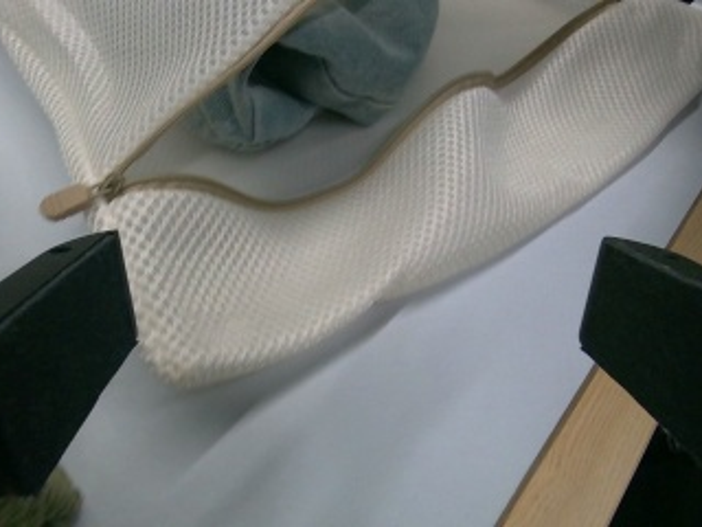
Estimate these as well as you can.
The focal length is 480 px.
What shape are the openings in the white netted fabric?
Small and roundish

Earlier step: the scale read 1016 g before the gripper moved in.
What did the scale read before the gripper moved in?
The scale read 1016 g.

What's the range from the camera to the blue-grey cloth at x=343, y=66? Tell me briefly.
Roughly 0.198 metres from the viewpoint.

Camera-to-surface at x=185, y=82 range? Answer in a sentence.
It's about 0.164 metres away.

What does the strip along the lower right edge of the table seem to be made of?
Light-coloured wood

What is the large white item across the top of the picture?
It is a white mesh bag with an open zip.

